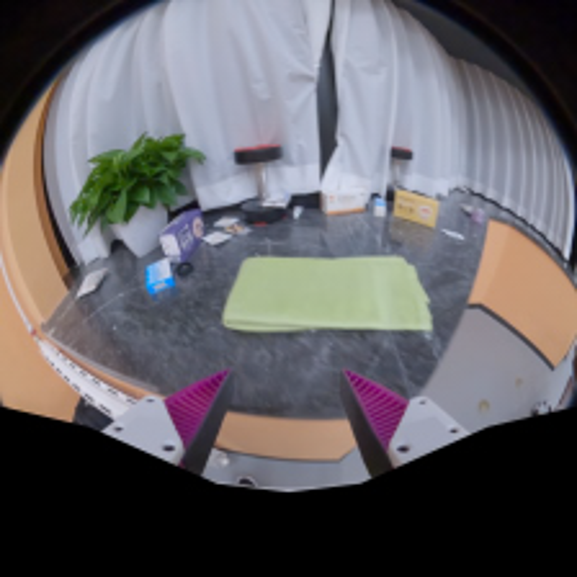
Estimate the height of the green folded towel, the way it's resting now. 2.3 cm
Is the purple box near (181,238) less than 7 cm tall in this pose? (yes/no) no
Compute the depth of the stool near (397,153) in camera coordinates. 77.1 cm
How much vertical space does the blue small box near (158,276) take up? 2.8 cm
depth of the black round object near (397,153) 77.1 cm
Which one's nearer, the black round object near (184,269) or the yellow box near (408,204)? the black round object
